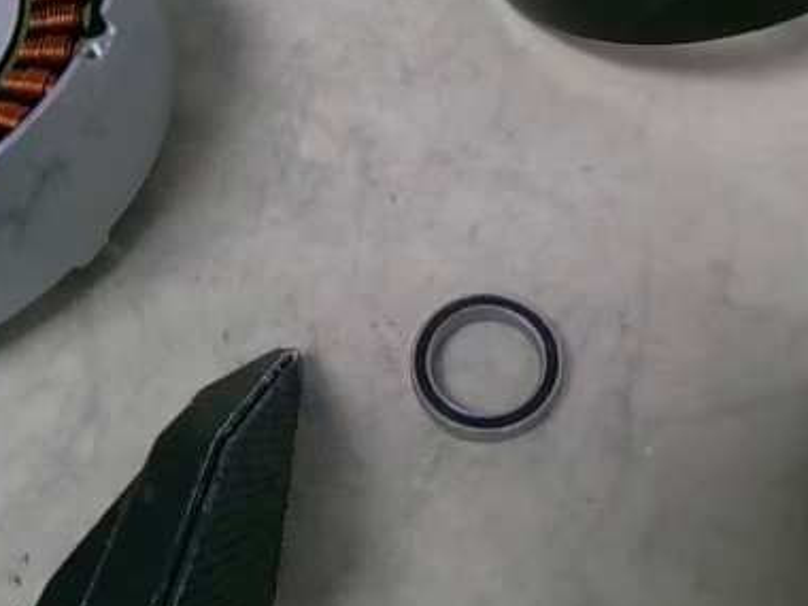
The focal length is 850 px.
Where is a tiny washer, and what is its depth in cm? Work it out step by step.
Pixel: (477, 428)
Edges: (413, 368), (560, 368)
Apparent size = 560 - 413 = 147 px
True size ≈ 1.9 cm
Depth = focal length · true size / apparent size = 850 · 1.9 / 147 = 11.0 cm
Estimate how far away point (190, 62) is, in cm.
14.0
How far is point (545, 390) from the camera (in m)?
0.106
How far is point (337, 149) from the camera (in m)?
0.130
